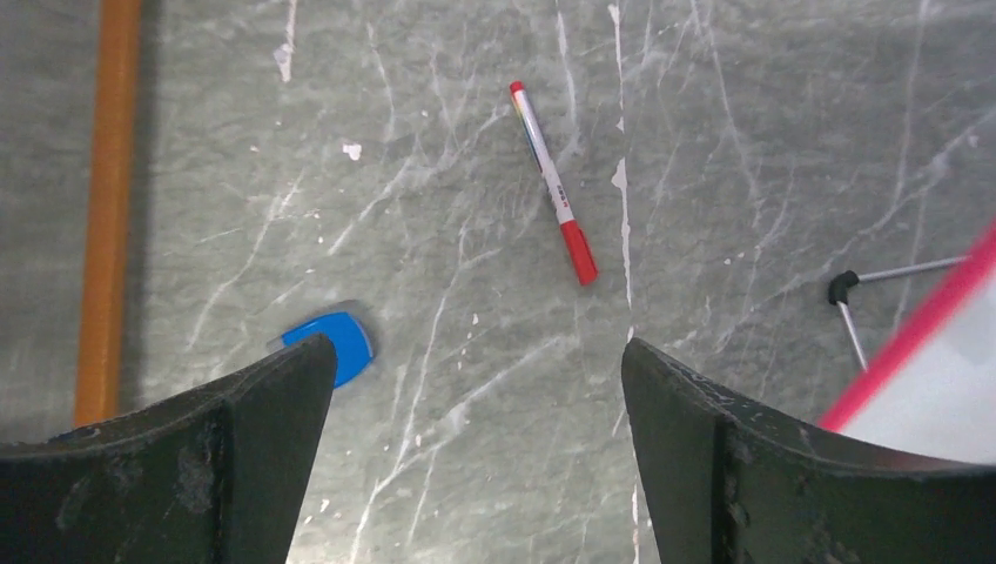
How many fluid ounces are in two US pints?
There are 32 US fluid ounces in two US pints.
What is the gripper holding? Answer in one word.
Nothing
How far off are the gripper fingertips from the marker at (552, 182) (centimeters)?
20.0 cm
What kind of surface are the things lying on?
A gray marble-patterned surface
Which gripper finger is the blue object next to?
The blue object is next to the tip of the left gripper finger.
